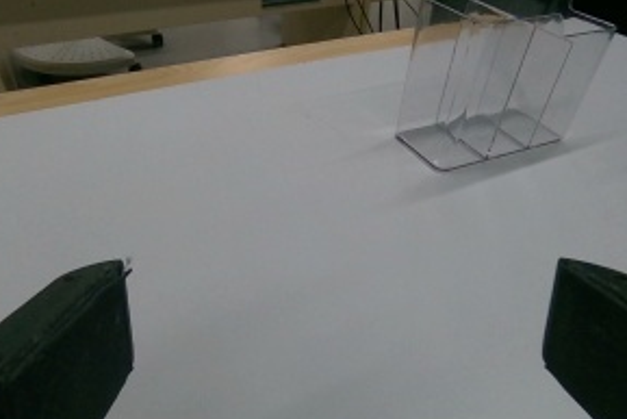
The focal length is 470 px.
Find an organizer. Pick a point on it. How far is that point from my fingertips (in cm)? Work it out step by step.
Where the fingertips would meet: at (332, 278), depth ≈ 11.2 cm
Organizer: at (506, 53), depth ≈ 27.8 cm
Ahead = object depth − fingertip depth = 27.8 − 11.2 = 16.6 cm
Right of the fingertips ≈ 12.0 cm
Down from the fingertips ≈ -12.4 cm
Total distance = √(ahead² + right² + down²) = √(16.6² + 12.0² + (-12.4)²) = 23.9 cm
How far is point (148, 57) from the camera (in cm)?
193.8
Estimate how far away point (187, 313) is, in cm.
23.0
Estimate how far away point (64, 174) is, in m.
0.312
